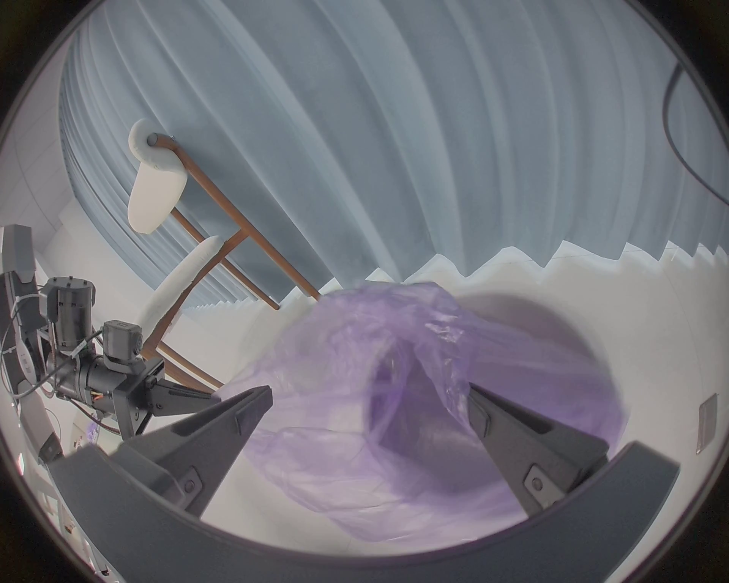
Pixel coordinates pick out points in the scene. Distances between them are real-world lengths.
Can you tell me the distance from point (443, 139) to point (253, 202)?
20.03 inches

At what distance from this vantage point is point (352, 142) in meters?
0.32

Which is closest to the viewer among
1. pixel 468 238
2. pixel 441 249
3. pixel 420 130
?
pixel 420 130

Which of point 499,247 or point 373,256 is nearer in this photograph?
point 499,247

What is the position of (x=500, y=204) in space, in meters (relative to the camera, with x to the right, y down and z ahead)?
(0.311, -0.200, 0.369)

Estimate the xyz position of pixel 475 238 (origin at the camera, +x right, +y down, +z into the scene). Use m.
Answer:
(0.257, -0.124, 0.408)

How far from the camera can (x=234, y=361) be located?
731mm

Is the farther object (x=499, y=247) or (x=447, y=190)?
(x=499, y=247)

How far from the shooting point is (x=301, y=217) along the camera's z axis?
18.15 inches

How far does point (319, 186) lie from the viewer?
1.469 feet

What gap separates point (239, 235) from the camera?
0.44 m

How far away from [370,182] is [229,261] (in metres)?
0.62

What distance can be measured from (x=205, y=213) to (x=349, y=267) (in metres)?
0.54

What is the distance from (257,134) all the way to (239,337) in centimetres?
84.8

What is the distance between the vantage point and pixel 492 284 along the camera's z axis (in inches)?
17.52

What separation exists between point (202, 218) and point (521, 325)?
38.57 inches

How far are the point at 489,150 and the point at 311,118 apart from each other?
329 millimetres

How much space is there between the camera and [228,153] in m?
0.39

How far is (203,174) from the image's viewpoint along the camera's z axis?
0.34 meters

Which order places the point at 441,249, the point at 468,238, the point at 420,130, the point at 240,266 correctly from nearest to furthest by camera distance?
1. the point at 420,130
2. the point at 468,238
3. the point at 441,249
4. the point at 240,266

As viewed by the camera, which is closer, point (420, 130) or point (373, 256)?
point (420, 130)

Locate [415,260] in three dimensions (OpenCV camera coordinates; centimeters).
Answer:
(14.1, -8.6, 51.6)

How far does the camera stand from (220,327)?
1.00 meters
